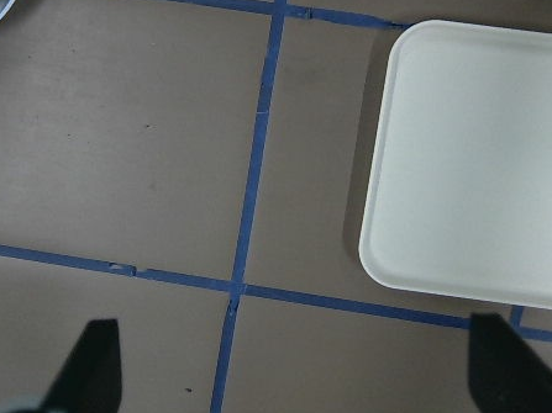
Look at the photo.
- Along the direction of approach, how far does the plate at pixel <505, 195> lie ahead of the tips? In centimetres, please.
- about 30.1 cm
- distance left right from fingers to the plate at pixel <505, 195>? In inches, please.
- 7.7 in right
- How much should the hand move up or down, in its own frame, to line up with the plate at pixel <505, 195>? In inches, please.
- 1.4 in down
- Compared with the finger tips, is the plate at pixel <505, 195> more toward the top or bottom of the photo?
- top
